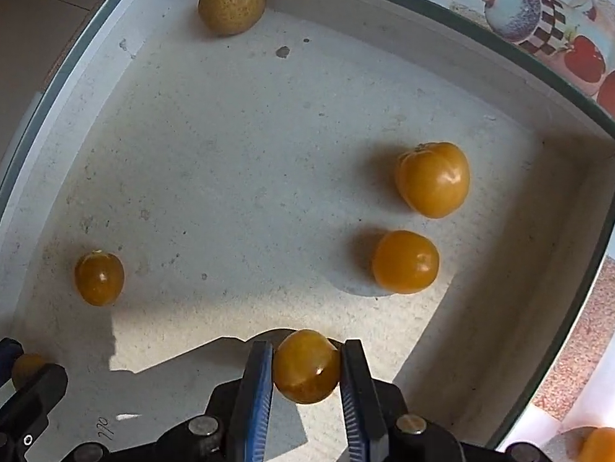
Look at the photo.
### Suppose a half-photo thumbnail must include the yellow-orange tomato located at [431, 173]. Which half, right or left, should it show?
right

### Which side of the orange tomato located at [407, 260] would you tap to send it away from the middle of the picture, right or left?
left

